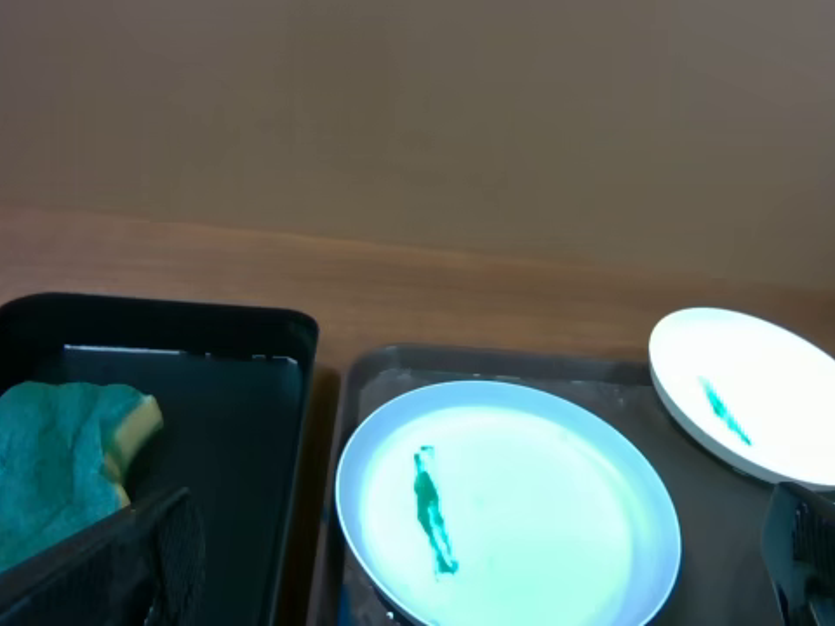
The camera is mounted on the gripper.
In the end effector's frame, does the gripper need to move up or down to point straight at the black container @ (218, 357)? down
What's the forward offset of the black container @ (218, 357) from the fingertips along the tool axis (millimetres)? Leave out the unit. 259
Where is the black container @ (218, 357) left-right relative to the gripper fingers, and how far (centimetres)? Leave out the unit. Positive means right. -18.0
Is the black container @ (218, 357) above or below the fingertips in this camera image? above
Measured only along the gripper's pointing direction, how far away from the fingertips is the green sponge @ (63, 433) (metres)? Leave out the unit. 0.146
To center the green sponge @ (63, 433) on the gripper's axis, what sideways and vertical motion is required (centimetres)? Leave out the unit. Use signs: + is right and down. [-20.3, 9.9]
